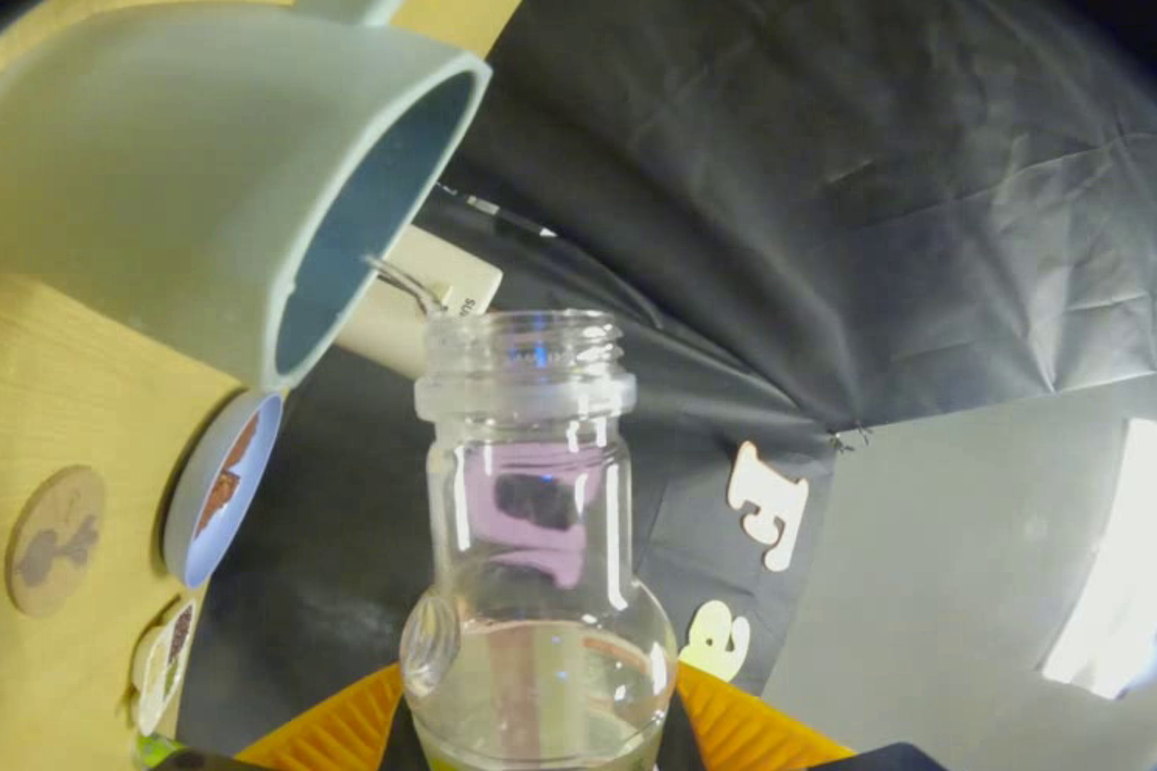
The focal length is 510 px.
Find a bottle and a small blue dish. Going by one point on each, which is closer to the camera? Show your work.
Bottle: at (535, 639), depth ≈ 9.2 cm
Small blue dish: at (190, 530), depth ≈ 26.6 cm
Compare the depths: 9.2 < 26.6
Answer: bottle
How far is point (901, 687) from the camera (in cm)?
110.0
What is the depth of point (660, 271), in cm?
101.1
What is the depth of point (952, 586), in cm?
111.4
